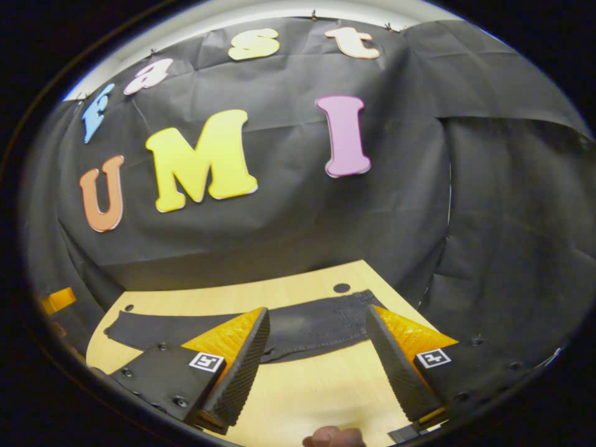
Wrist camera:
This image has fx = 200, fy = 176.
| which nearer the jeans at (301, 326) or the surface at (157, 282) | the jeans at (301, 326) |
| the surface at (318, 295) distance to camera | 22.6 inches |
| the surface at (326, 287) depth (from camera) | 23.9 inches |
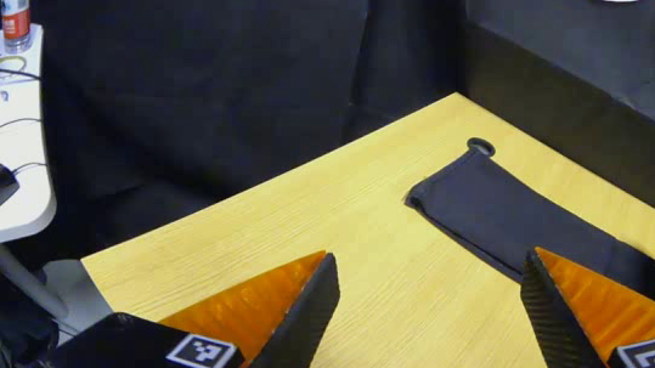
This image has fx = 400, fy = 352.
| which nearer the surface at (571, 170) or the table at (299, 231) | the table at (299, 231) |
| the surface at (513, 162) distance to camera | 23.7 inches |
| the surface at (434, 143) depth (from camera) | 23.9 inches |
